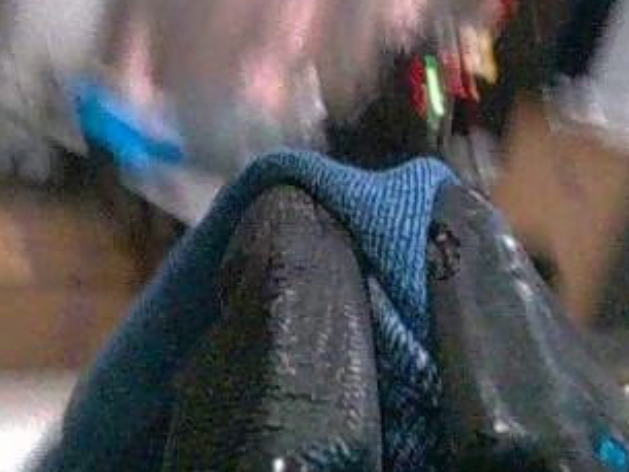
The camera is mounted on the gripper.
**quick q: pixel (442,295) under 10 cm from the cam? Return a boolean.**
true

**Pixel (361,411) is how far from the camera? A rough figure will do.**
I'd say 6 cm.

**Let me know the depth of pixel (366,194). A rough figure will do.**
9 cm, roughly.

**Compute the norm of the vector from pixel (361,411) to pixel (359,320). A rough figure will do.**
Looks like 1 cm.

